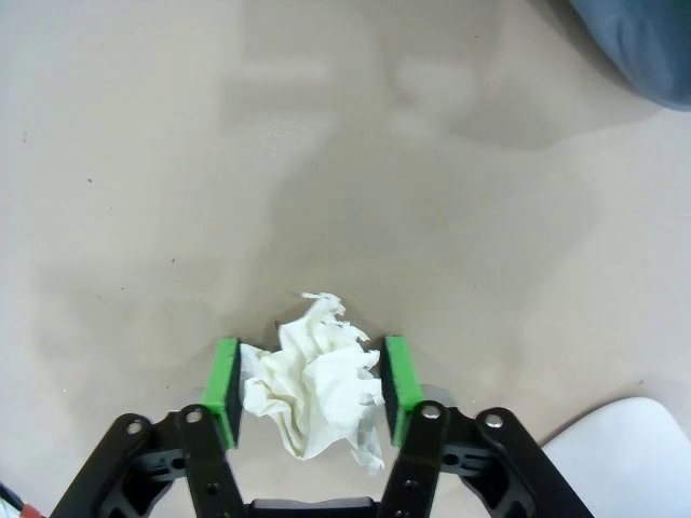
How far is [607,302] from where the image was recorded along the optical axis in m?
0.139

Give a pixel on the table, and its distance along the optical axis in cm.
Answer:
(162, 161), 11.3 cm

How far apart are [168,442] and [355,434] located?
59mm

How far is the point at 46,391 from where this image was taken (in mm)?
163

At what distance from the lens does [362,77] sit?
0.339 feet

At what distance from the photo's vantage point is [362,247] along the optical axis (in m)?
0.127

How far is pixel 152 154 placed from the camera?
0.367 ft

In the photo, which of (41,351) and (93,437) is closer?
(41,351)

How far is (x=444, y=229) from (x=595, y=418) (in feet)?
0.466

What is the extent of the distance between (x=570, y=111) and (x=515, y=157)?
2.6 cm

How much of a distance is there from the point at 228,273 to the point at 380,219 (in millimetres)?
55

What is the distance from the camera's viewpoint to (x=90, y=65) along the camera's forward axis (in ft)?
0.317

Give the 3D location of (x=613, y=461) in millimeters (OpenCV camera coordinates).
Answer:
(130, 94, 142)

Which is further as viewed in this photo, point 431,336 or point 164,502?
point 164,502

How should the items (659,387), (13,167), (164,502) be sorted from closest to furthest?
(13,167)
(659,387)
(164,502)

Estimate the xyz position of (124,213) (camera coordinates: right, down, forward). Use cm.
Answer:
(-7.7, -1.9, 12.0)

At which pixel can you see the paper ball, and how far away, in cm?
(313, 390), 11.9 cm

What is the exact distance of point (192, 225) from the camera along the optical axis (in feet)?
0.403

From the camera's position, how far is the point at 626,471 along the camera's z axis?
13.4cm
